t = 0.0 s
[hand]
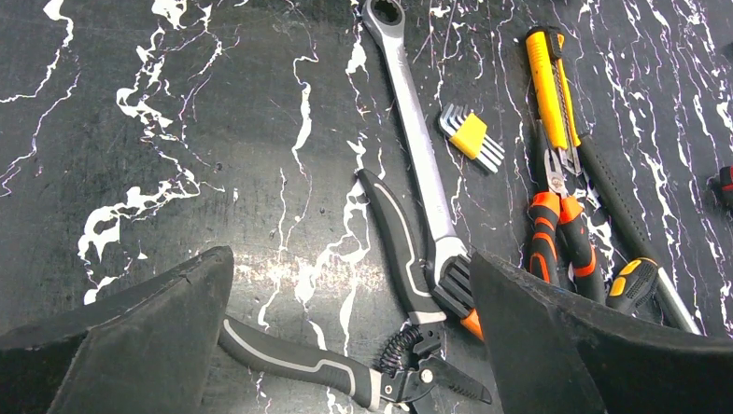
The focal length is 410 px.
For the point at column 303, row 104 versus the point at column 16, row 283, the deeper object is the point at column 303, row 104.
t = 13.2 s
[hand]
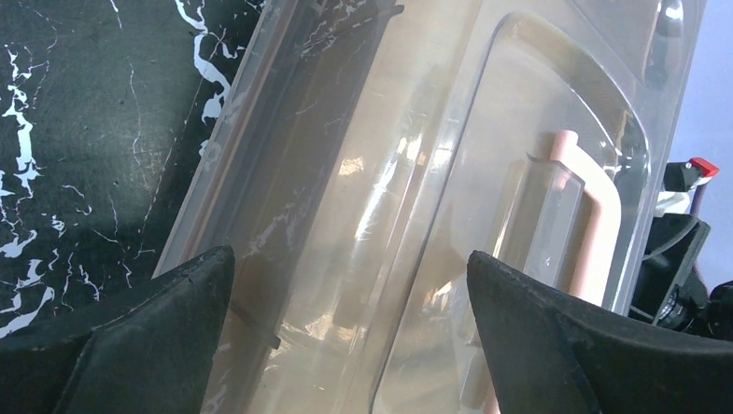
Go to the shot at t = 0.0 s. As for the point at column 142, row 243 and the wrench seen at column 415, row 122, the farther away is the wrench seen at column 415, row 122.
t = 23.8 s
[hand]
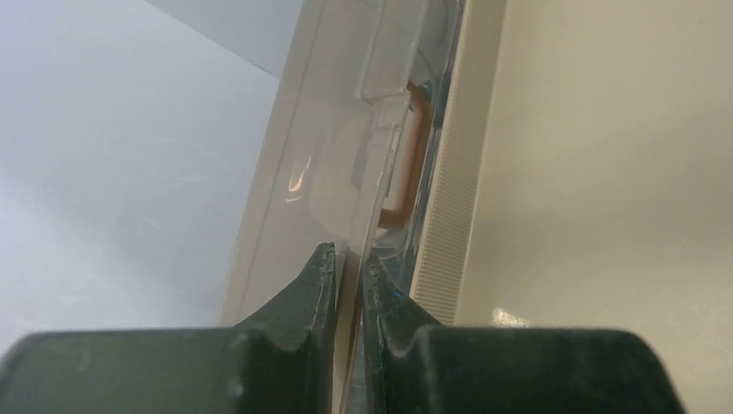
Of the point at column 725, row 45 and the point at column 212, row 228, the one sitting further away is the point at column 212, row 228.
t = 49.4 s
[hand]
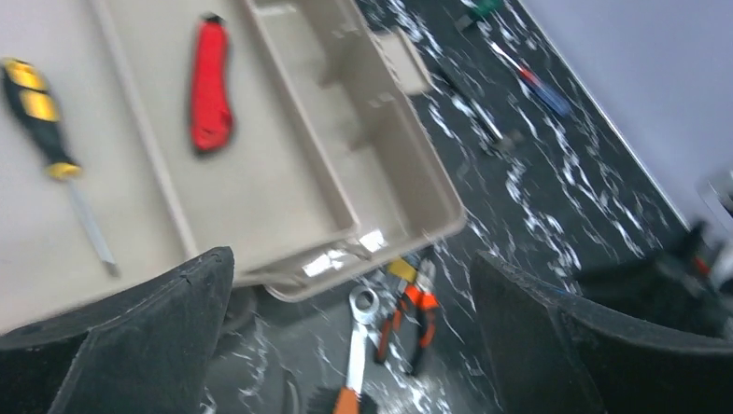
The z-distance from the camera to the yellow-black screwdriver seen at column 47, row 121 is 0.248 metres.
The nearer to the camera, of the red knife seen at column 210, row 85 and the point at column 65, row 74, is the point at column 65, row 74.
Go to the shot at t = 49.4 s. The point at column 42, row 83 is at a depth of 0.261 metres.
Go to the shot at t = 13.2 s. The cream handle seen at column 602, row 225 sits 0.189 metres from the camera.
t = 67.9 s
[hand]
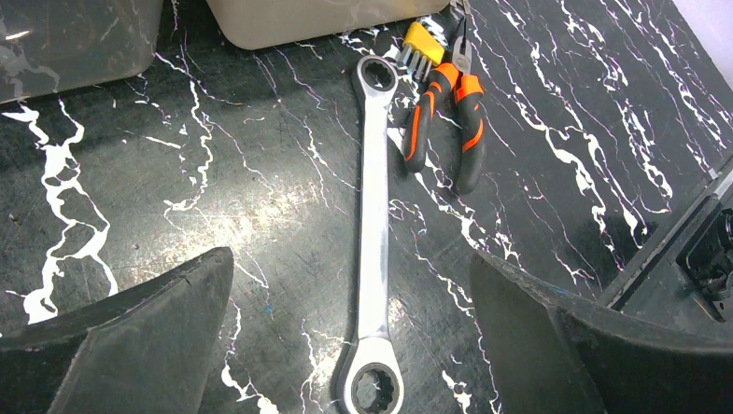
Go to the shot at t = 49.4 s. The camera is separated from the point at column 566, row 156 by 0.635 metres.
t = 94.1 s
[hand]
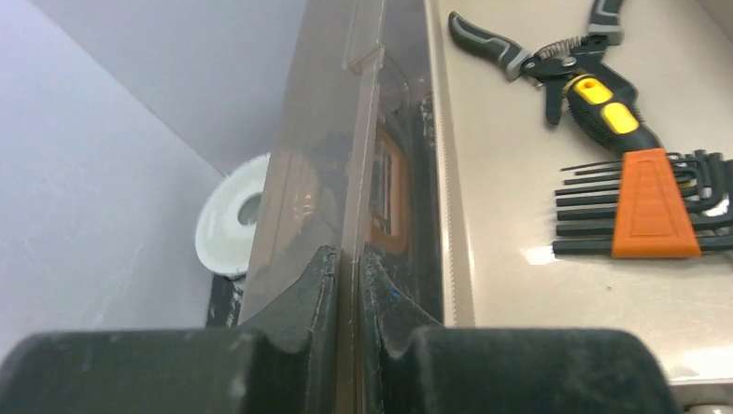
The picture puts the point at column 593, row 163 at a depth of 0.227 metres.
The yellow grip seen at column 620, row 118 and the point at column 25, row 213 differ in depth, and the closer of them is the yellow grip seen at column 620, row 118.
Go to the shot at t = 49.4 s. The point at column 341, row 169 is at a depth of 0.521 metres.
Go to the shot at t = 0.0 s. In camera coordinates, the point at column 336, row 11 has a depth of 0.291 metres.
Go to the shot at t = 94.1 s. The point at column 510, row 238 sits 0.225 metres from the camera.
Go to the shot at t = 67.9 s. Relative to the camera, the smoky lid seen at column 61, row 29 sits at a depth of 0.154 metres.
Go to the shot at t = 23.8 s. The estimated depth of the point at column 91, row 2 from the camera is 0.466 metres.
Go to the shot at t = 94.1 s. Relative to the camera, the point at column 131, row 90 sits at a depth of 0.587 metres.
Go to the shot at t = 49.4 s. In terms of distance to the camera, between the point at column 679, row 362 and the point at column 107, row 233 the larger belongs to the point at column 107, row 233.
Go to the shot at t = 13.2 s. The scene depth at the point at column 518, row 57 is 0.165 metres.
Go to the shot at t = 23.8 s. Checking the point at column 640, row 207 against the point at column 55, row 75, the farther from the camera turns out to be the point at column 55, row 75.
